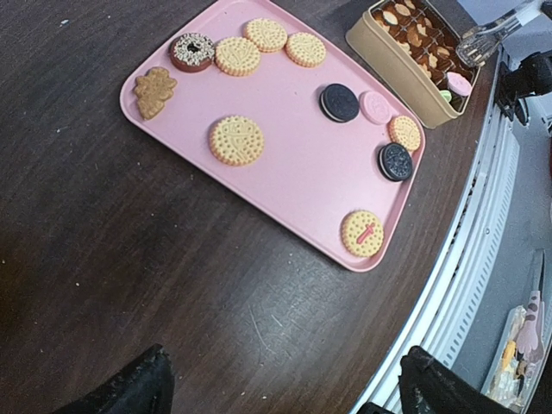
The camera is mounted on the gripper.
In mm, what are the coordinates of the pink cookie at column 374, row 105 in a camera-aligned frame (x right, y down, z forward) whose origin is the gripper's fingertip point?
(108, -186, 227)

